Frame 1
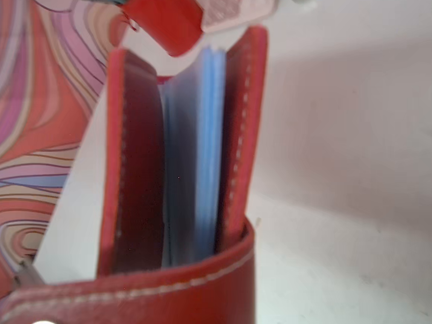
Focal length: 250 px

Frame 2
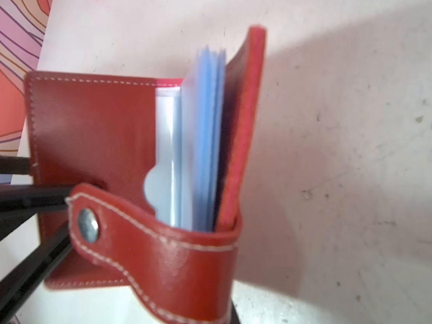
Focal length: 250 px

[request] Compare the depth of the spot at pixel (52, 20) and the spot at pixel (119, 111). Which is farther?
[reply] spot at pixel (52, 20)
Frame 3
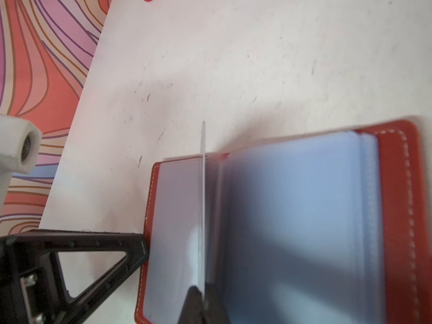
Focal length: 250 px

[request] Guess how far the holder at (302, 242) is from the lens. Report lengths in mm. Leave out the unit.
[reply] 102
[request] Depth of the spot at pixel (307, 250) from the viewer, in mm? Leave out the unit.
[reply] 100
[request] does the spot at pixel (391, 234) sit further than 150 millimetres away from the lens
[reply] No.
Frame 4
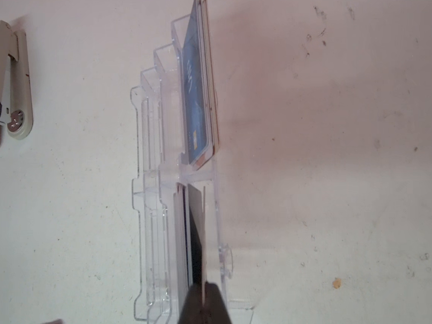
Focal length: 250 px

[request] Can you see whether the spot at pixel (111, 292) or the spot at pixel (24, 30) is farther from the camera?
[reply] spot at pixel (24, 30)
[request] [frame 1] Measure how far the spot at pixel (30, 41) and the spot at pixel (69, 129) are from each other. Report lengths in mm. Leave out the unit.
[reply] 181
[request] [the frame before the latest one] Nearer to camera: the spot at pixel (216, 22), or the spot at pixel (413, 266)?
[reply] spot at pixel (413, 266)
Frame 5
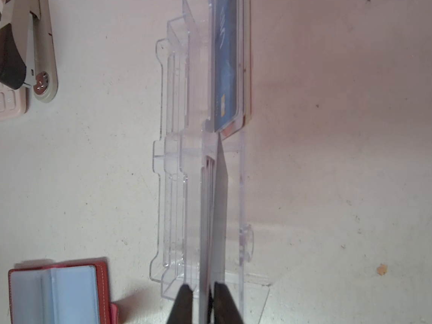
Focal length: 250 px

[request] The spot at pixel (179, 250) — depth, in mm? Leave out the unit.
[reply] 245
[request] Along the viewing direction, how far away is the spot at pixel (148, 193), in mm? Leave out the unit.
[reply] 260
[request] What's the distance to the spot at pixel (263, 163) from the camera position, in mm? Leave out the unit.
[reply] 221
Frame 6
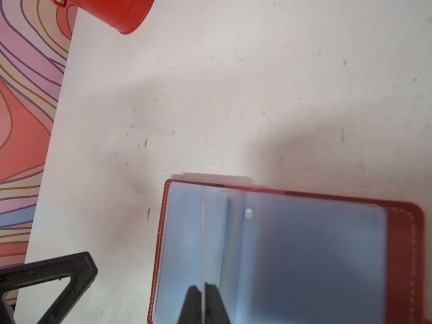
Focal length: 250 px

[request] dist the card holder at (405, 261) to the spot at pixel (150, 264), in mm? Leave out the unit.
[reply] 174
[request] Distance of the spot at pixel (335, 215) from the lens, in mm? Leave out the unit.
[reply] 123
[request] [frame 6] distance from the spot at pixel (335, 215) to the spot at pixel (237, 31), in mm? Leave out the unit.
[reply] 139
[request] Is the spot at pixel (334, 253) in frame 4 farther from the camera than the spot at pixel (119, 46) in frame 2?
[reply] No.
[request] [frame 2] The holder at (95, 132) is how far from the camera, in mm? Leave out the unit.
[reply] 129
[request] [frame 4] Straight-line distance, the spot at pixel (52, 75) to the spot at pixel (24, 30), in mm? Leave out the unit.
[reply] 103
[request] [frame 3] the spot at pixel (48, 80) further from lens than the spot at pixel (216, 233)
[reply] Yes.
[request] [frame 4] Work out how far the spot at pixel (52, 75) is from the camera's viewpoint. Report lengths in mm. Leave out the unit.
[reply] 326
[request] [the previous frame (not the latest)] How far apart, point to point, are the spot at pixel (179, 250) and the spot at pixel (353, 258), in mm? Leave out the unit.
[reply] 147
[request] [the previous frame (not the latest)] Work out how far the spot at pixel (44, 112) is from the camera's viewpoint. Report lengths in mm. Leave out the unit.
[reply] 319
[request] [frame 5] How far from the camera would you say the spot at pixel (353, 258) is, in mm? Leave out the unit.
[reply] 196
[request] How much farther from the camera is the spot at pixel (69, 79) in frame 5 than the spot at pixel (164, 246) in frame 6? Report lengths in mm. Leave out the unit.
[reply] 116
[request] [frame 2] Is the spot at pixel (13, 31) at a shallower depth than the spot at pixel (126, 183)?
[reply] No.
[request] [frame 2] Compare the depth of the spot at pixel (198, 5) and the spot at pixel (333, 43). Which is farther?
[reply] spot at pixel (198, 5)
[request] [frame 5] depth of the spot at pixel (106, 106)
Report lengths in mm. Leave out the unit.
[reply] 286
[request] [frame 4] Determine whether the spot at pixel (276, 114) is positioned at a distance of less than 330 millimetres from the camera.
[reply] Yes.
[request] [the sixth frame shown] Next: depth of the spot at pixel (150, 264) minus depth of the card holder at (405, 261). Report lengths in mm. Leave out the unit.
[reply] 107
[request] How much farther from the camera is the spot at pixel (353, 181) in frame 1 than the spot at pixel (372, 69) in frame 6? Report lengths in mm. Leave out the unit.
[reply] 92
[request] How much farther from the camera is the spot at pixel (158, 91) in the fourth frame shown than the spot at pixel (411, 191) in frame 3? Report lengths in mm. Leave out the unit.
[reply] 198
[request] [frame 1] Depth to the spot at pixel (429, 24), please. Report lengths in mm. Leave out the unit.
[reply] 230
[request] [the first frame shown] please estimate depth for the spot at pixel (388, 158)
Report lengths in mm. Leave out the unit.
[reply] 214
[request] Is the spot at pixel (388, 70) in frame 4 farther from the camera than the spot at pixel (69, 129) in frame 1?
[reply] No.
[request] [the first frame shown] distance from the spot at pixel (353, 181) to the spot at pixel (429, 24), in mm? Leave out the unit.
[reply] 146
